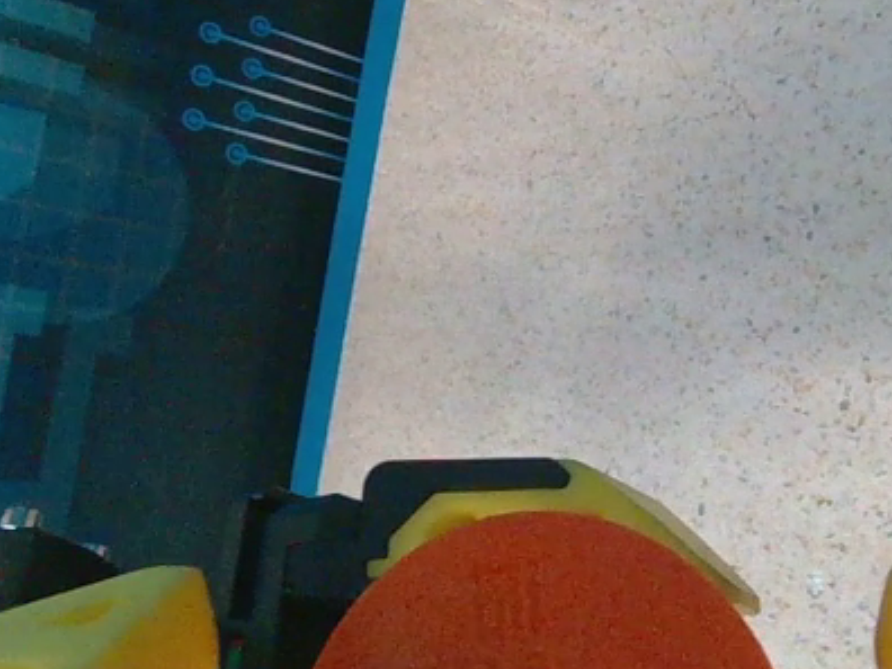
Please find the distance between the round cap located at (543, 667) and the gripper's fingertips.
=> Close to 11 mm.
